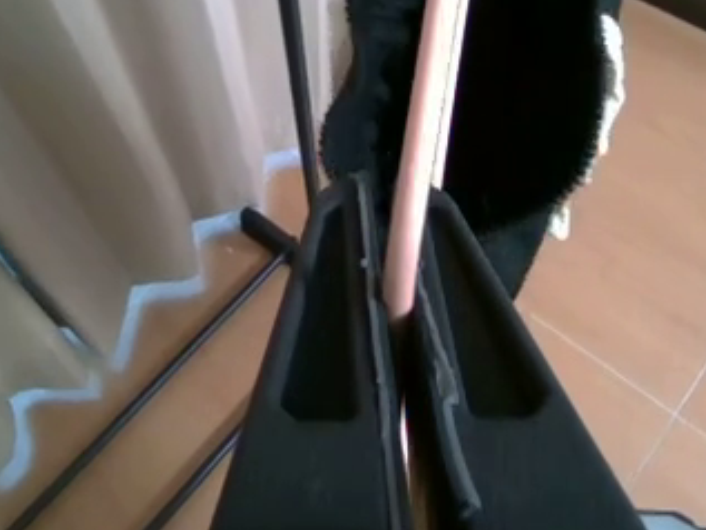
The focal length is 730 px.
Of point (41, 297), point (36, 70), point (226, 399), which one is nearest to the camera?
point (36, 70)

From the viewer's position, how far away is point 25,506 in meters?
1.152

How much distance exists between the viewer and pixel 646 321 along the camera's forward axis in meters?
1.244

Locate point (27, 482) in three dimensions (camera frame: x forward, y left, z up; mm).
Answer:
(1173, 530, -352)

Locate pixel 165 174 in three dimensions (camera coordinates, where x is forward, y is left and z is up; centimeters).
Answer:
(117.8, 30.9, 14.9)

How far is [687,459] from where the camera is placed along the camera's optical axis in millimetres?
1130

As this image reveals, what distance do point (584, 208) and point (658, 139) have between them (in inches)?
9.06

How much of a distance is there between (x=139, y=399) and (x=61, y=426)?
0.141 meters

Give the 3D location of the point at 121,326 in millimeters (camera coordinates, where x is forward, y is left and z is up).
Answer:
(1262, 407, -106)

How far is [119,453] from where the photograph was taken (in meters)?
1.186

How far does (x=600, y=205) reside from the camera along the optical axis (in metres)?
1.363

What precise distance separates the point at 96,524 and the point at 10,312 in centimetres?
37.1

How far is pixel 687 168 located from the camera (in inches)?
54.96

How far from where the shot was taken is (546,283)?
1288 millimetres

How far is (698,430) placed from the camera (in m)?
1.152

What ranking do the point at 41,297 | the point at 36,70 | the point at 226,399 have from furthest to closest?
the point at 226,399 > the point at 41,297 > the point at 36,70

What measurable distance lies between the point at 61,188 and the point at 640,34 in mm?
1258

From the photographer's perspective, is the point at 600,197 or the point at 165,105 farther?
the point at 600,197

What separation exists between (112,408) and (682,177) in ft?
3.675

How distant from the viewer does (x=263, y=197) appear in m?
1.393

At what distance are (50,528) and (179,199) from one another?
1.859ft

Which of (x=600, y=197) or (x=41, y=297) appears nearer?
(x=41, y=297)

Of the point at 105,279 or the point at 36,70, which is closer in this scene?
the point at 36,70
